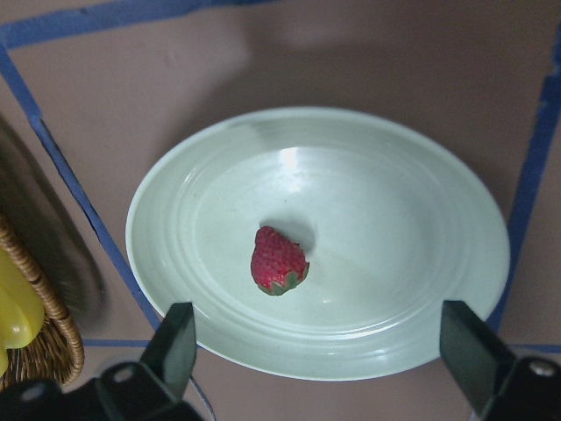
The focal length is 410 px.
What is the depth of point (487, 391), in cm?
10.8
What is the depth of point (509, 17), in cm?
14.9
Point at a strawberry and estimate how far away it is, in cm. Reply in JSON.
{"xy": [279, 265], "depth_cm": 21.2}
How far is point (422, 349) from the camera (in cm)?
24.9
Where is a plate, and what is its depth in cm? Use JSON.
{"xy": [398, 228], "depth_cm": 20.7}
